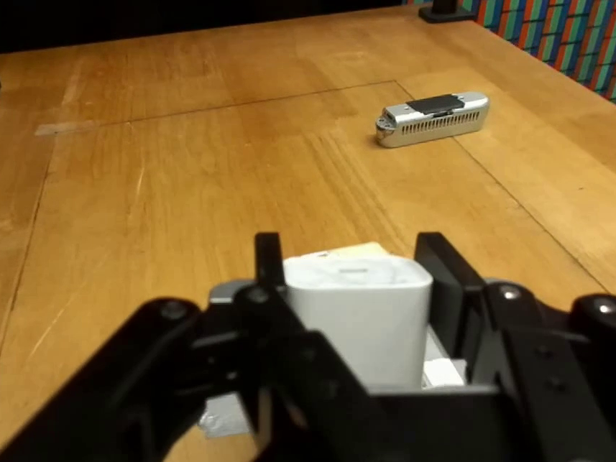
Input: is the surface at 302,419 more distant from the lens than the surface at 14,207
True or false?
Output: False
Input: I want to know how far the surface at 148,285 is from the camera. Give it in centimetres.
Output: 29.9
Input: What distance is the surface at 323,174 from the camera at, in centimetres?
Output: 39.1
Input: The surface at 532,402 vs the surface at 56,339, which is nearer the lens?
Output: surface at 532,402
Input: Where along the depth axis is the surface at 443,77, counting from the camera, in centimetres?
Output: 53.0
